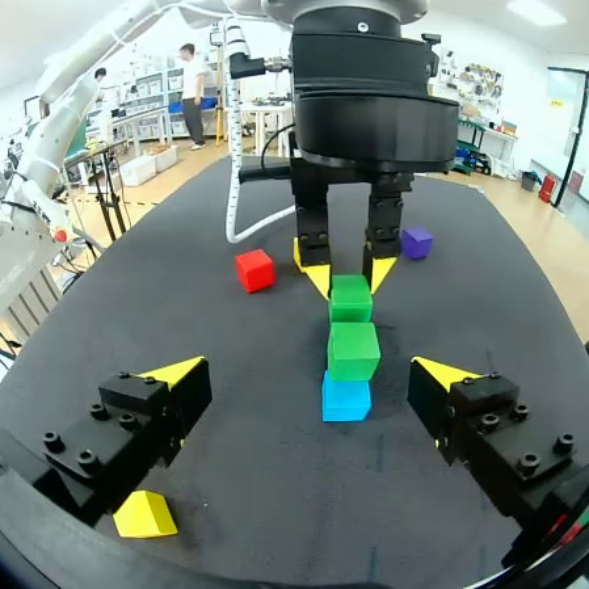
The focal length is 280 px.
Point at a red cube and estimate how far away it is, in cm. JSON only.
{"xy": [256, 270], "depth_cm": 27.3}
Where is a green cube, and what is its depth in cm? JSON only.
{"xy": [353, 340], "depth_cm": 17.4}
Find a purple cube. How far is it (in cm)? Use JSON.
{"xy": [417, 240], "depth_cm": 33.4}
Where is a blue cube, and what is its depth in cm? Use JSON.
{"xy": [346, 399], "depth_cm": 16.9}
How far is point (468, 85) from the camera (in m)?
3.184
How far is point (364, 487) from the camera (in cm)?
13.9
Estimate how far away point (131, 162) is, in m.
2.470
